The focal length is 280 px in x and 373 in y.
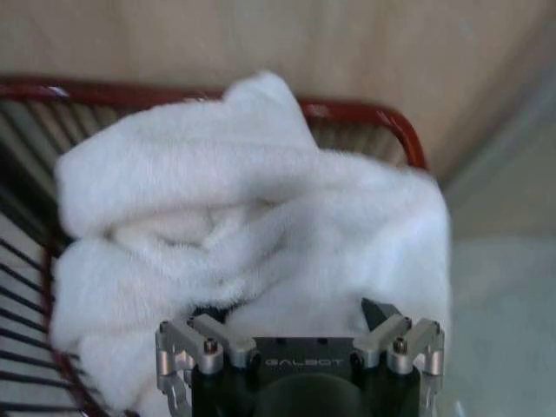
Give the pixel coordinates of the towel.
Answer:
(260, 208)

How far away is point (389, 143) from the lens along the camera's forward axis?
28.0cm
